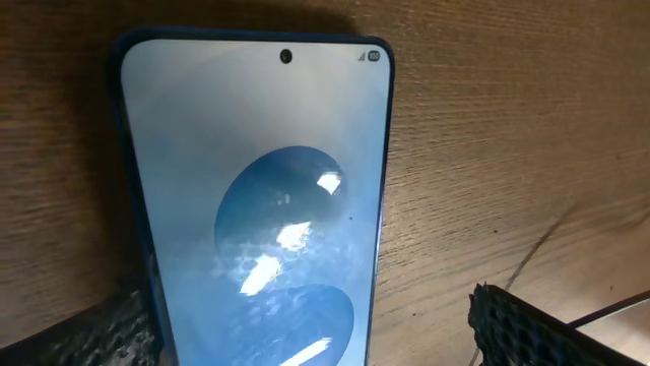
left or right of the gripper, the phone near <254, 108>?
left
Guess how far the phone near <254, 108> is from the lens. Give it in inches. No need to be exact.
3
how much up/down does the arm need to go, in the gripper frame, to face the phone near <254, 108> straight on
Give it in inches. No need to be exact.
2 up
